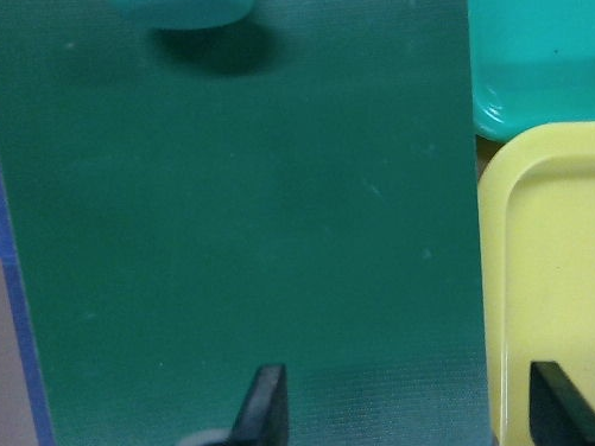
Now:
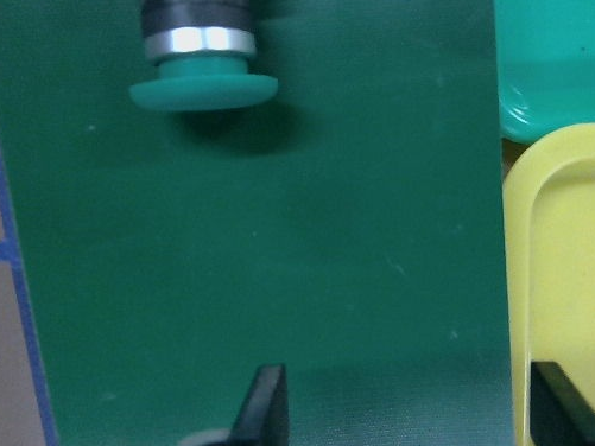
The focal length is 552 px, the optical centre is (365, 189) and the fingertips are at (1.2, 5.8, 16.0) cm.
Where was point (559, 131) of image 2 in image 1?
[533, 129]
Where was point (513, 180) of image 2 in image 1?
[488, 178]
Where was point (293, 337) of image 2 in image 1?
[284, 329]
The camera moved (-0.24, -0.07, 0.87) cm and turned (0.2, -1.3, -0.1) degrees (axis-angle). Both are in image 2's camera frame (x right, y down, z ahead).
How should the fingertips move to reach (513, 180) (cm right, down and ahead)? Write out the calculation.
In image 1: (488, 178)
Lens distortion: small
Corrected for the turn = (488, 178) rotated by (-0.2, 1.3, 0.1) degrees = (501, 180)
Shift in x = 501 - 513 = -12 px
Pixels from centre = 501 - 365 = 136 px
Depth = (focal length * move right - pixels from centre * move ahead) / shift = (552 * (-0.24) - 136 * 0.87) / (-12) = (-132.48 - 118.32) / (-12) = -250.8 / (-12) = 20.9 cm
Right of the camera = (x - centre x) * depth / focal length = (513 - 365) * 20.9 / 552 = 5.6 cm
Down from the camera = (y - centre y) * depth / focal length = (180 - 189) * 20.9 / 552 = -0.3 cm
Offset = (right, down, depth) - fingertips = (5.6, -0.3, 20.9) - (1.2, 5.8, 16.0) = (4.4, -6.1, 4.9) cm
Would the fingertips close on that exact spot? no
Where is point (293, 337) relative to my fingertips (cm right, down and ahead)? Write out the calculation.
In image 1: (284, 329)
Lens distortion: small
Corrected for the turn = (284, 329) rotated by (-0.2, 1.3, 0.1) degrees = (296, 330)
Shift in y = 330 - 337 = -7 px, too small to triangulate
Depth ≈ 17.8 cm
Right of the camera = (x - centre x) * depth / focal length = (293 - 365) * 17.8 / 552 = -2.3 cm
Down from the camera = (y - centre y) * depth / focal length = (337 - 189) * 17.8 / 552 = 4.8 cm
Offset = (right, down, depth) - fingertips = (-2.3, 4.8, 17.8) - (1.2, 5.8, 16.0) = (-3.5, -1.0, 1.8) cm
Would the fingertips close on that exact spot? no
